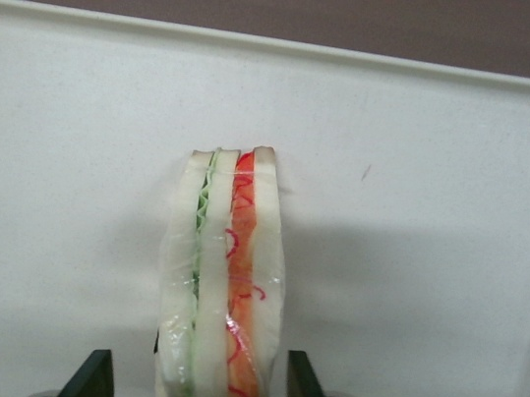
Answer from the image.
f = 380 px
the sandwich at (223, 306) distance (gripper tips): 3.2 cm
